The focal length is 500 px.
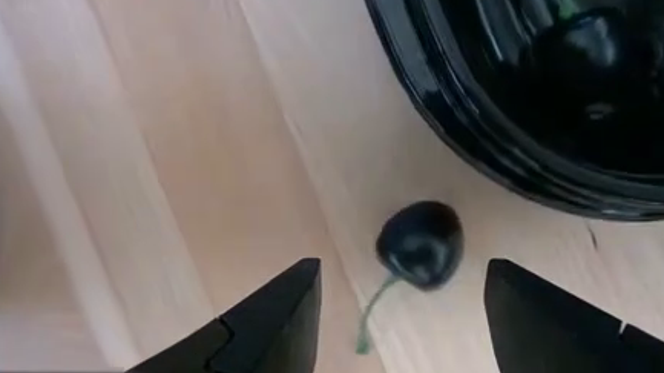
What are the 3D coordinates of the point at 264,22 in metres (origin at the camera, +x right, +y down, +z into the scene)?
(-0.021, -0.052, 0.160)

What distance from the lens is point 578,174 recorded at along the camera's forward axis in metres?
0.103

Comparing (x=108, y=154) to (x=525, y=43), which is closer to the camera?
(x=525, y=43)

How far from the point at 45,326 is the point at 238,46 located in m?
0.120

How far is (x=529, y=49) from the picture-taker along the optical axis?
132mm

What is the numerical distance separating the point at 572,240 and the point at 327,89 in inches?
3.47

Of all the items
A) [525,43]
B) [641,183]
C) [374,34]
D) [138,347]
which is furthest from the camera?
[138,347]

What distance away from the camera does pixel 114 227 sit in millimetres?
174

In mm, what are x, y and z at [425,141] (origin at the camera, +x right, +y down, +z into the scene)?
(29, -14, 152)

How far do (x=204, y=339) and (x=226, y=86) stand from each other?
0.110 metres

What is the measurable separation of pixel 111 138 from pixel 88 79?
0.022m

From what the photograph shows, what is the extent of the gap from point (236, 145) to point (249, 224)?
2.6 centimetres

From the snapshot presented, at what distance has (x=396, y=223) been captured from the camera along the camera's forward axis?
0.149 metres

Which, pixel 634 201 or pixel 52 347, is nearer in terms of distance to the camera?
pixel 634 201

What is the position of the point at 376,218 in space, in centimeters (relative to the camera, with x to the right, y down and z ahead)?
(1.4, 1.0, 15.6)

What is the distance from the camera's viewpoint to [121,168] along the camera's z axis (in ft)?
0.565

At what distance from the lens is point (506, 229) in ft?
0.488

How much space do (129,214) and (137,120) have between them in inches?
1.25

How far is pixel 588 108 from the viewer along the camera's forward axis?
126 mm

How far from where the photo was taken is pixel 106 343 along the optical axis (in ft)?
0.579

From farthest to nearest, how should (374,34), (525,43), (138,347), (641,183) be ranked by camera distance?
(138,347) > (374,34) > (525,43) > (641,183)

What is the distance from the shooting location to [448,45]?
0.105 m
